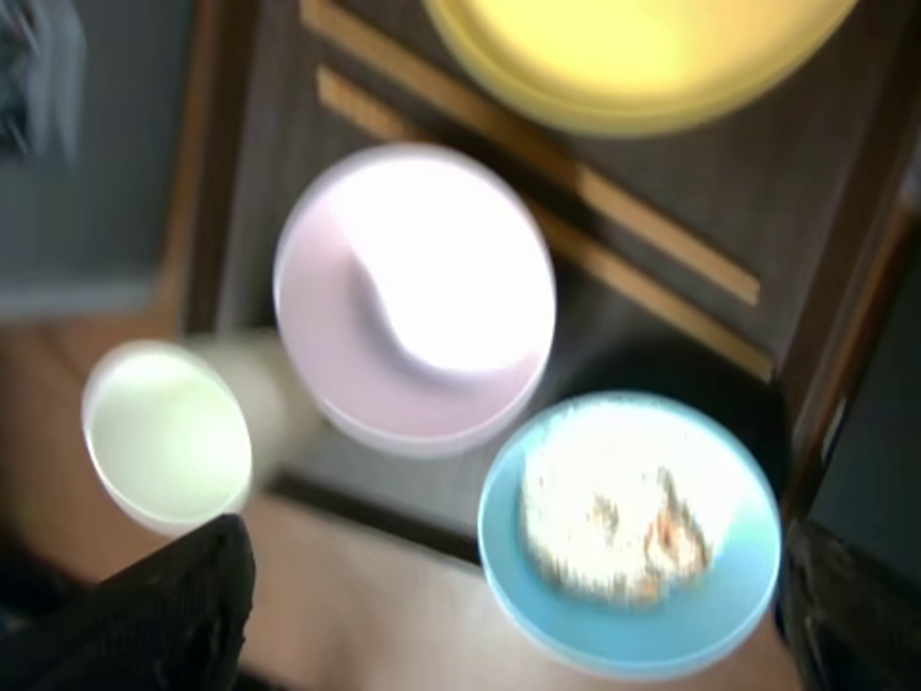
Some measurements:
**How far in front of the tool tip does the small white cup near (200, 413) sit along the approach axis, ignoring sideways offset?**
14.7 centimetres

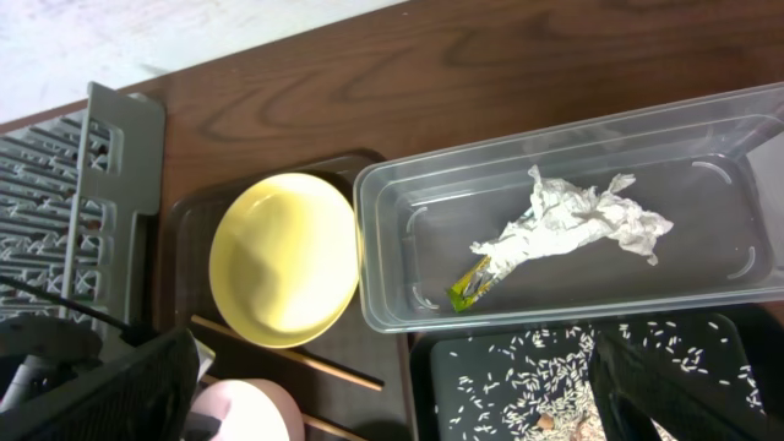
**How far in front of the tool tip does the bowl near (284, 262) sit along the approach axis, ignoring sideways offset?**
30.8 centimetres

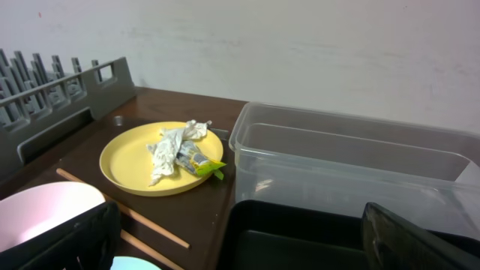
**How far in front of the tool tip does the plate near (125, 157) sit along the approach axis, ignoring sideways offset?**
26.5 centimetres

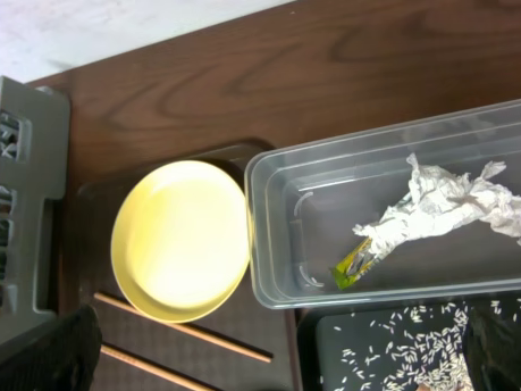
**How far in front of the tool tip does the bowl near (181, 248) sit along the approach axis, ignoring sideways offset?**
30.5 centimetres

